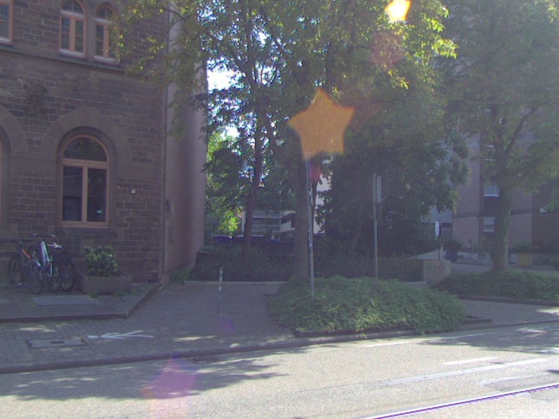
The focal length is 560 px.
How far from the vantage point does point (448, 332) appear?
10.3 m

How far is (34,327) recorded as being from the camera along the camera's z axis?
8836 millimetres

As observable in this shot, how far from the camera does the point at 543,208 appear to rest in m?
41.0

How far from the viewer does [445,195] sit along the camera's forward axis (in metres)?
24.1

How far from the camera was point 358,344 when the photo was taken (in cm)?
873

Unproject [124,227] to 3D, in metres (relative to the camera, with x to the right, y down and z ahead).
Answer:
(-4.01, 0.47, 14.34)

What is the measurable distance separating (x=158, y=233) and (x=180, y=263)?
8.63 m

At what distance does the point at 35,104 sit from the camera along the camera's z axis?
13309mm

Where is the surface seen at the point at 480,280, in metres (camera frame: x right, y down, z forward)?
(6.28, 2.15, 17.46)

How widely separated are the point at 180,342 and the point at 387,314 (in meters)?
4.20

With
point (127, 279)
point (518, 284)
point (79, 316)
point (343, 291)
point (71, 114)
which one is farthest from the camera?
point (518, 284)

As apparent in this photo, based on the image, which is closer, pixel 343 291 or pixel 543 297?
pixel 343 291

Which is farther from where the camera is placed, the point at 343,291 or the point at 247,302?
the point at 247,302

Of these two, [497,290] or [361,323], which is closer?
[361,323]

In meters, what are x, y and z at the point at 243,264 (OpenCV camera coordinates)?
(-1.40, 2.09, 21.82)

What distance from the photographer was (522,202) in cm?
4163

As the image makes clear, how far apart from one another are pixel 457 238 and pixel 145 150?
33.3 m

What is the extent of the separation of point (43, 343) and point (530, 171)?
48.3ft

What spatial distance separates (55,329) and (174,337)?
1.98 meters

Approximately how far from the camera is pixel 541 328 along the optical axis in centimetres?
1055

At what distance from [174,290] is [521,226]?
3410 centimetres

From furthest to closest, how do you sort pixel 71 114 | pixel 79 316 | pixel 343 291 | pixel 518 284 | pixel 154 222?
pixel 518 284
pixel 154 222
pixel 71 114
pixel 343 291
pixel 79 316

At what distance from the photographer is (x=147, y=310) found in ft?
36.3
